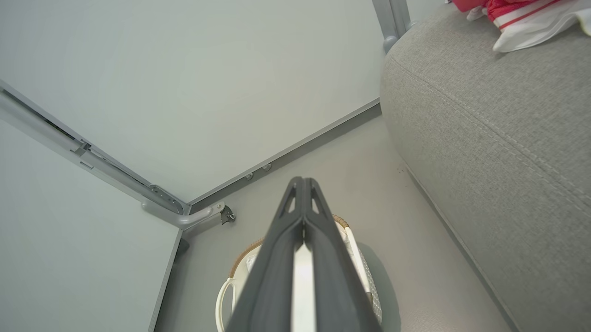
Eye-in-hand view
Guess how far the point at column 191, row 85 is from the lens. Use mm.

666

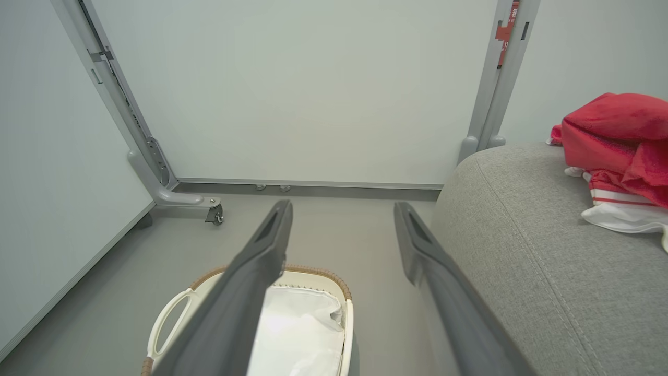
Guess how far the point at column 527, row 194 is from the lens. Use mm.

308

